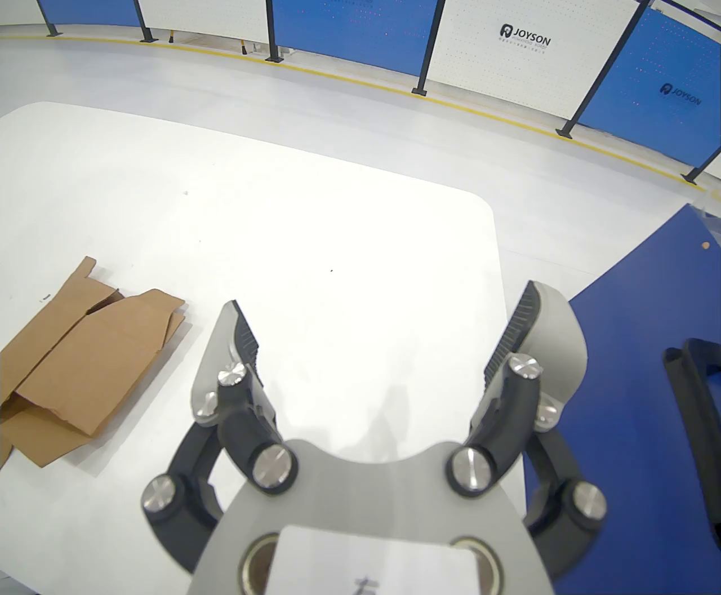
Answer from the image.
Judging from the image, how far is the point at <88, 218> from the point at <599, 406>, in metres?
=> 0.629 m
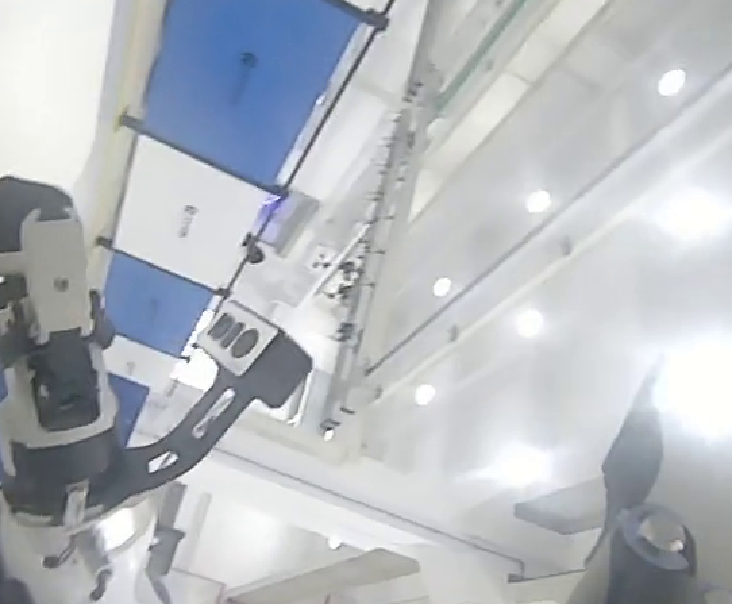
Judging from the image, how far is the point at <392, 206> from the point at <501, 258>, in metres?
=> 1.452 m
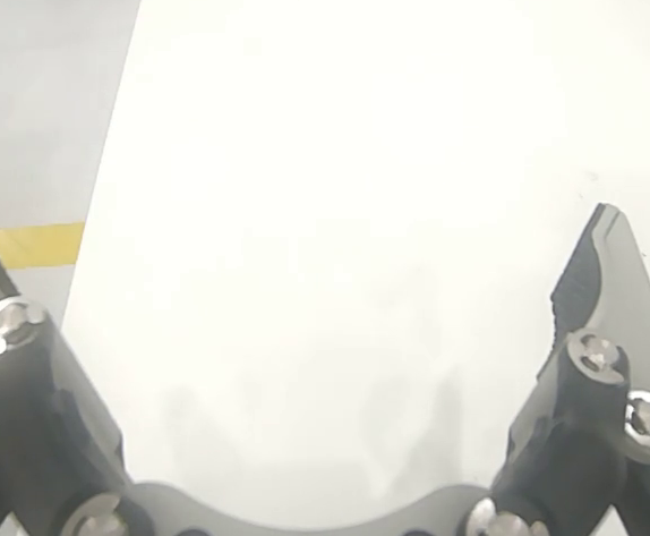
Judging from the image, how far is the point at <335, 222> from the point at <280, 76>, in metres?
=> 0.130 m
